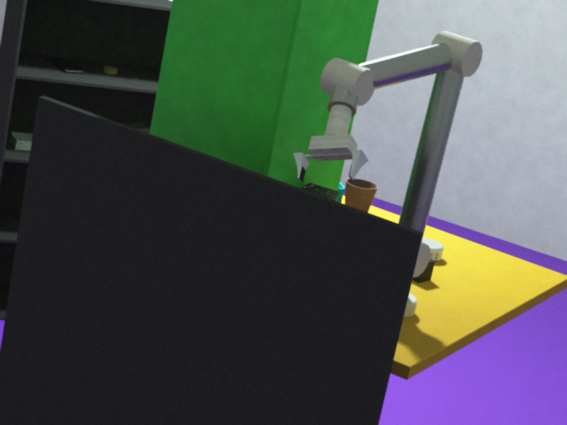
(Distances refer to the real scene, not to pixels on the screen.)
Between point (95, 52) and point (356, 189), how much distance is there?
126.3cm

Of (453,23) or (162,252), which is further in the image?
(453,23)

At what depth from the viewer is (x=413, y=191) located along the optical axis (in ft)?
11.146

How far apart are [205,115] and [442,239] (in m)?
0.853

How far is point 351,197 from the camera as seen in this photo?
4100mm

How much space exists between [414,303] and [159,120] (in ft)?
2.379

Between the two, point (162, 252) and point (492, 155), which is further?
point (492, 155)

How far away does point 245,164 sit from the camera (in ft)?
11.383

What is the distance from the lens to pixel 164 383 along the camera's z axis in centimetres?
334.9

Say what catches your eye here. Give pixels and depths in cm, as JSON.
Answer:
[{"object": "cup", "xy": [360, 193], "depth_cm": 408.7}]

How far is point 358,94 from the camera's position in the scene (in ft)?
10.497

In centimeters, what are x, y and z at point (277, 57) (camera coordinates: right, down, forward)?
(-1.3, -33.5, 337.7)

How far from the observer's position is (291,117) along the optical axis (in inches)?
135.21

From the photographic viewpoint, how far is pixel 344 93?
318.1cm

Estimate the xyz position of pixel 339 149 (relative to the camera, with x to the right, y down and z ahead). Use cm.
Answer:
(11.1, -12.6, 312.1)

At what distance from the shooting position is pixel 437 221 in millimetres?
6804

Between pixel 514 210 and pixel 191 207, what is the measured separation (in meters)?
3.637
